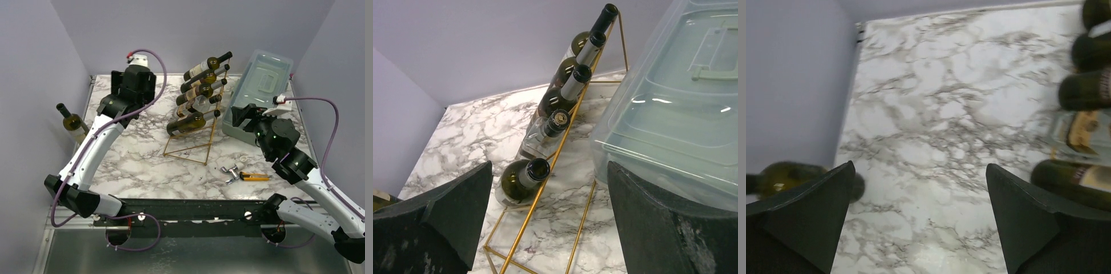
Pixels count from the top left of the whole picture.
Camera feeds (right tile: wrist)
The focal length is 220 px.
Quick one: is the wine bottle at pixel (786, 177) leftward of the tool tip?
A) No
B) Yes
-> B) Yes
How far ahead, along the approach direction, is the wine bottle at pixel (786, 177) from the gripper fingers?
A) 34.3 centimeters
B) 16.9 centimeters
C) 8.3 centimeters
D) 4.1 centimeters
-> C) 8.3 centimeters
